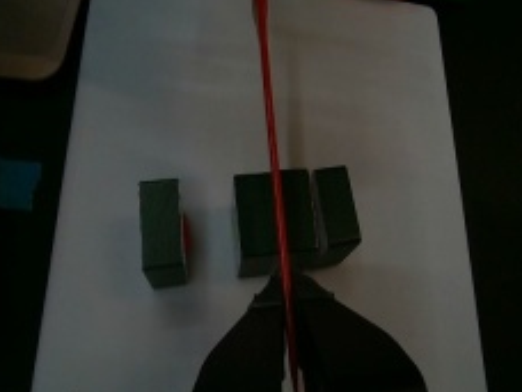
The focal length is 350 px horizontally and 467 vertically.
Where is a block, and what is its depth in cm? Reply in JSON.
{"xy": [161, 218], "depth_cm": 16.7}
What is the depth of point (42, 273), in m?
0.19
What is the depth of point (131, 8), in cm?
23.8
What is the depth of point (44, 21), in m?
0.23
